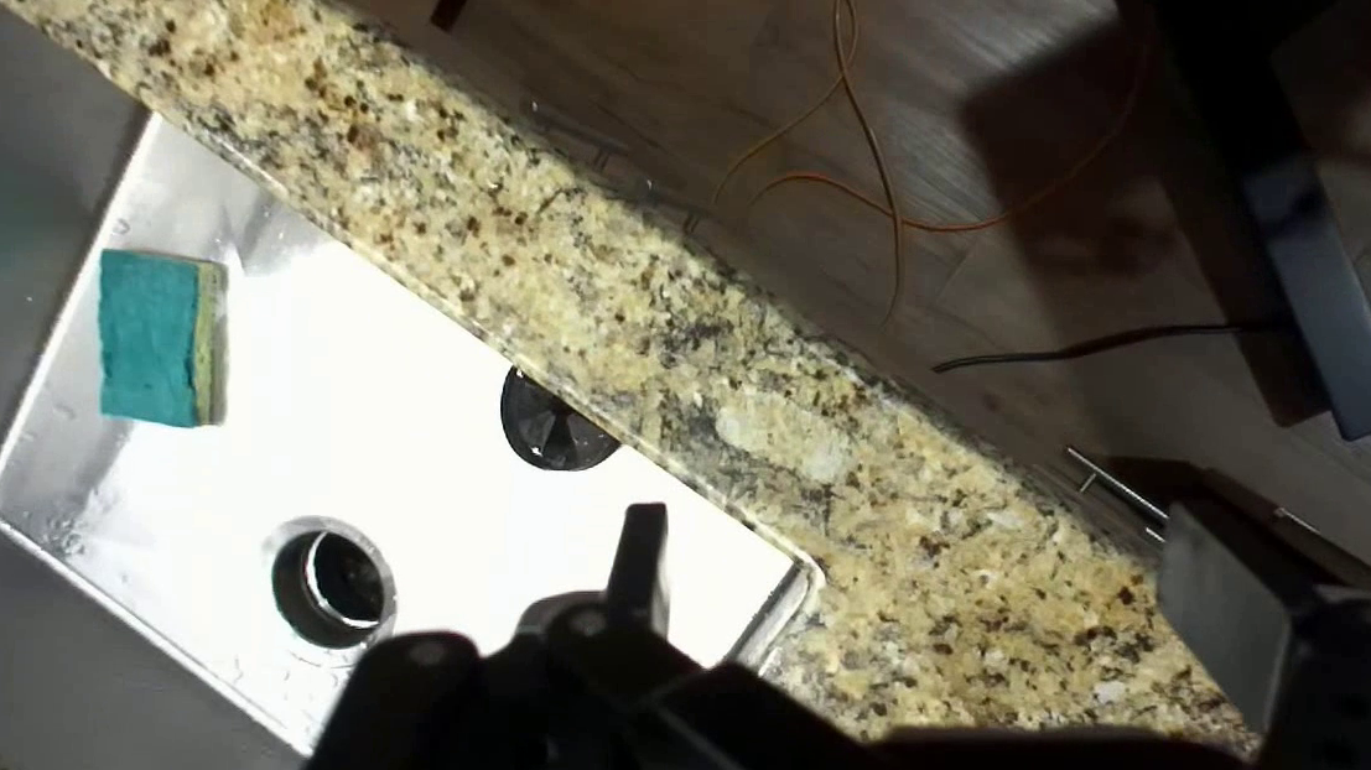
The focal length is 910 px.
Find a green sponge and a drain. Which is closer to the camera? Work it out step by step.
Green sponge: at (160, 289), depth ≈ 59.7 cm
Drain: at (331, 579), depth ≈ 66.4 cm
Depths: 59.7 < 66.4
Answer: green sponge
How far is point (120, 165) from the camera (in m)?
0.596
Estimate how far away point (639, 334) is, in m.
0.411
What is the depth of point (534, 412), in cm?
56.6
